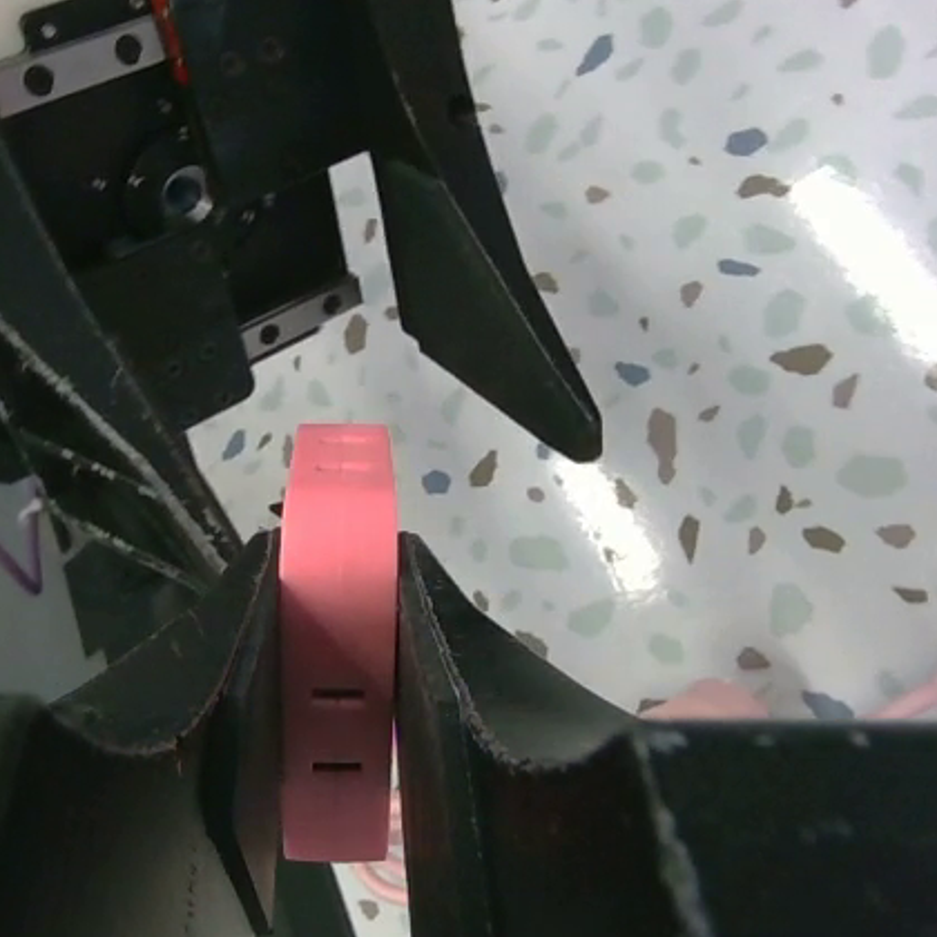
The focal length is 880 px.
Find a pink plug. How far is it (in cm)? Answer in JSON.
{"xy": [335, 636], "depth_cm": 11.8}
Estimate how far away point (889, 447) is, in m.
0.308
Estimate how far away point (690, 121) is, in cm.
37.3
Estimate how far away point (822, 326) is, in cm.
32.8
